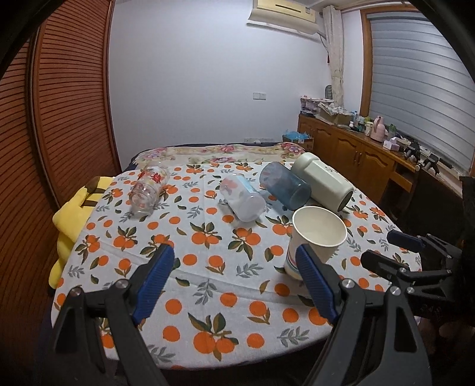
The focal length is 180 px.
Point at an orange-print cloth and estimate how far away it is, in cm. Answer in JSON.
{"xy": [207, 267], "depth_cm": 23.7}
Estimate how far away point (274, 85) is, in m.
1.922
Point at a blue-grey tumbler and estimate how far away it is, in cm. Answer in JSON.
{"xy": [283, 185], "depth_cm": 32.9}
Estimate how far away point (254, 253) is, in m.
0.262
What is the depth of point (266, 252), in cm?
26.5
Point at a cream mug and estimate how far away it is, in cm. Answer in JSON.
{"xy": [321, 181], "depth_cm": 33.9}
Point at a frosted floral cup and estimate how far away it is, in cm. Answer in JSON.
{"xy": [242, 197], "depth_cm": 30.3}
